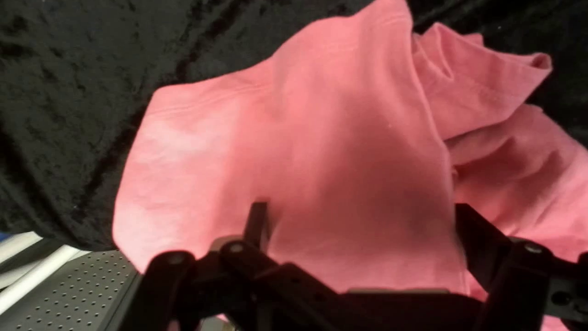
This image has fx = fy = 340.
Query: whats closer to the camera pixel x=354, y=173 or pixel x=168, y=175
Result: Pixel x=354, y=173 is closest.
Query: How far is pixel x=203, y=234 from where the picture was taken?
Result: 17.7 centimeters from the camera.
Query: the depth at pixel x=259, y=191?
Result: It's about 16.2 centimeters away.
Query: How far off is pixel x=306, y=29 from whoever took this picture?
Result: Approximately 15.0 centimeters.
